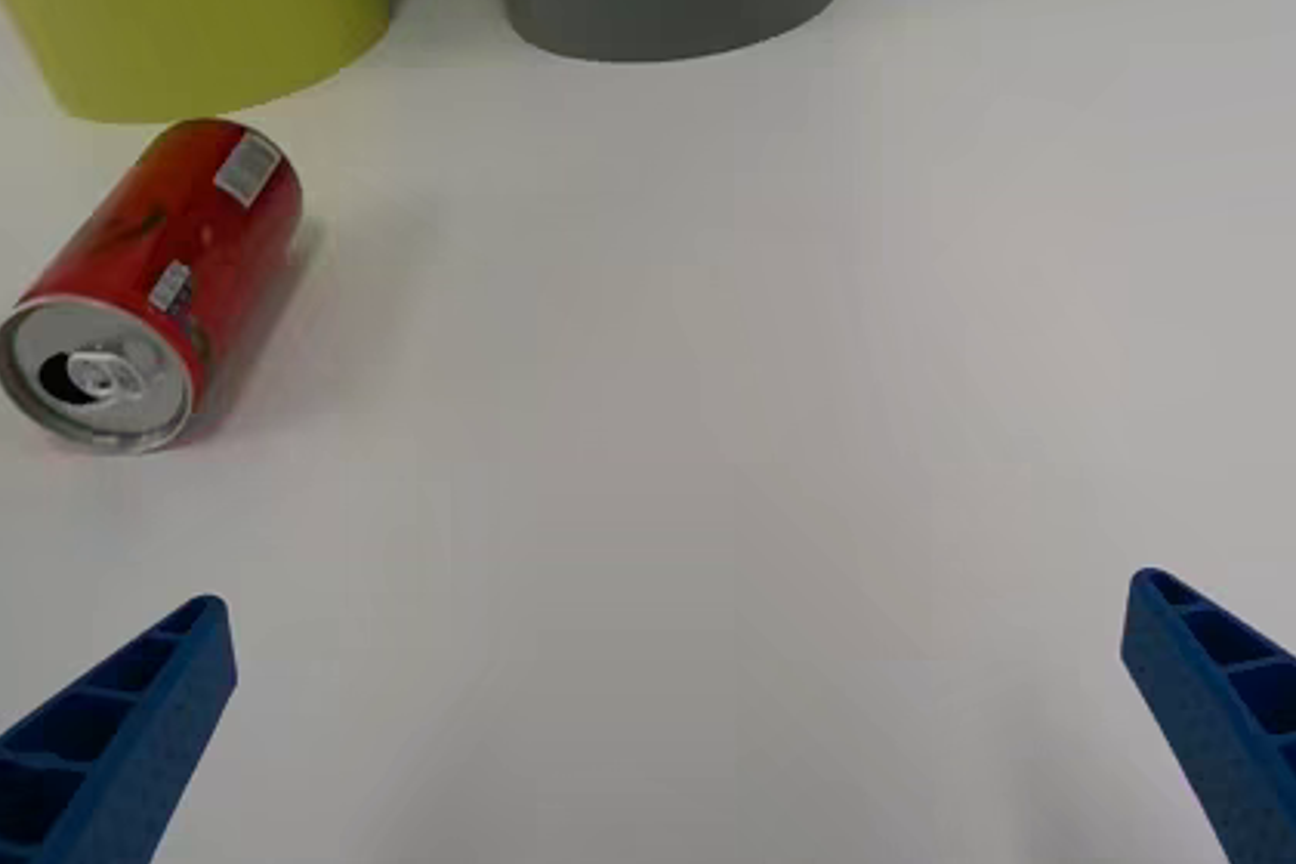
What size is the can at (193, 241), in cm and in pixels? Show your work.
Real span ≈ 10.9 cm
Edges: (53, 429), (270, 140)
Span in pixels = √((270 - 53)² + (429 - 140)²) = 361 px
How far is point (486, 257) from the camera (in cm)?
39.4
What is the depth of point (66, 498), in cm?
31.9
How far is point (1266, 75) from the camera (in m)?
0.441
